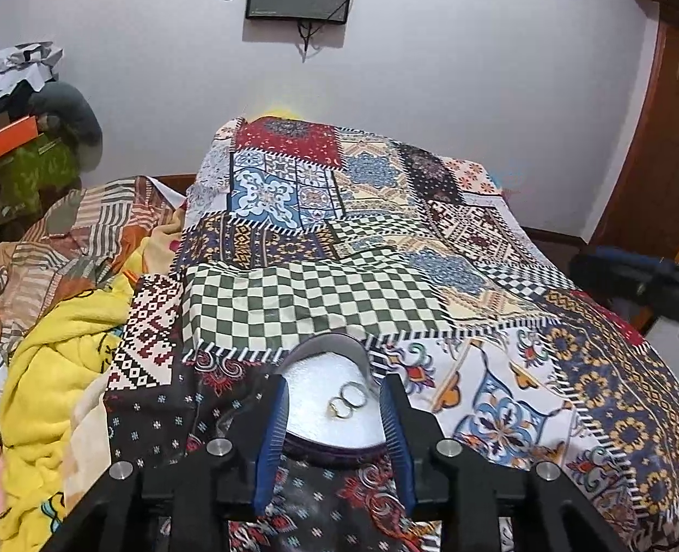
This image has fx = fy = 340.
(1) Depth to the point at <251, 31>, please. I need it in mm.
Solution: 1064
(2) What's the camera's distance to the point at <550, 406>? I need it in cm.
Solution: 26.7
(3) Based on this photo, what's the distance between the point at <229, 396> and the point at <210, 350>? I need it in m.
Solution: 0.042
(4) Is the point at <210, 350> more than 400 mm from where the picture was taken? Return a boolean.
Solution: false
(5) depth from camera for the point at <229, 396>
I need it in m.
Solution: 0.232
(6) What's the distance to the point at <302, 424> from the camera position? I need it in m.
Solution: 0.202
